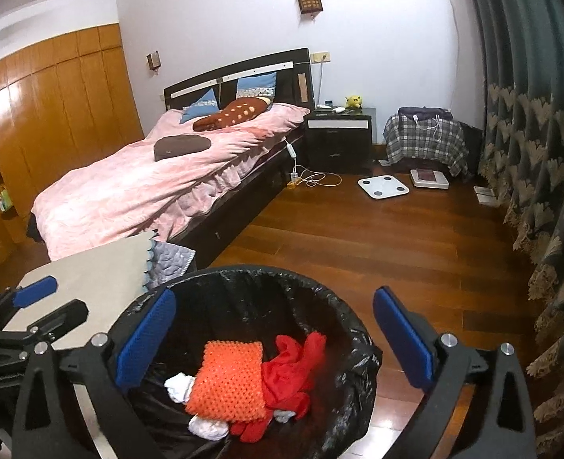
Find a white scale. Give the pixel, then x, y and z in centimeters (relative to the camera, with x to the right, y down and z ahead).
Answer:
(383, 187), at (67.7, -27.5, 150.2)

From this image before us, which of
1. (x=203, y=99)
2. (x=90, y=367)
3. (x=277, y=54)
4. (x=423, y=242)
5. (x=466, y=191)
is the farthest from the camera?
(x=203, y=99)

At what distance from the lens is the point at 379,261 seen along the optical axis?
1.000 meters

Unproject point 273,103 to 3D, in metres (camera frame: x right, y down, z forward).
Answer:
(-0.067, -1.071, 1.872)

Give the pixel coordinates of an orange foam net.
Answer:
[231,379]

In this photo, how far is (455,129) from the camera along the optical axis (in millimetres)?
1281

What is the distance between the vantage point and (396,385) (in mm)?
505

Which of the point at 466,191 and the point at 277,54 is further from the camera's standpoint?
the point at 277,54

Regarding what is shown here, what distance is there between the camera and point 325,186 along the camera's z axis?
5.384 ft

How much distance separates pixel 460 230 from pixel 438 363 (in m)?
1.331

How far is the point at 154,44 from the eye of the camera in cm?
209.3

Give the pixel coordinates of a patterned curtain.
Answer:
(543, 201)

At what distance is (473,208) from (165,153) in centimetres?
179.3

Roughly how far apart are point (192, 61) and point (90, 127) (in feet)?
5.540

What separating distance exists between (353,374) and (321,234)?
3.424 ft

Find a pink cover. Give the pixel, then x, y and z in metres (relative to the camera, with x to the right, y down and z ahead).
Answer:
[148,193], at (-0.525, -0.139, 0.842)

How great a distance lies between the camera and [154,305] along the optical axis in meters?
0.094

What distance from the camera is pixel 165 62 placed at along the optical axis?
7.265 feet

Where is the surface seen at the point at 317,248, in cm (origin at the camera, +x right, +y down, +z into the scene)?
(16.6, 9.2, 114.1)

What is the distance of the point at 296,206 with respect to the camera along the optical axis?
4.904ft

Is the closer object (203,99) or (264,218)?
(264,218)

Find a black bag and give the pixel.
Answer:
[243, 270]

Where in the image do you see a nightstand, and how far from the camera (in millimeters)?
(339, 138), 1617 millimeters
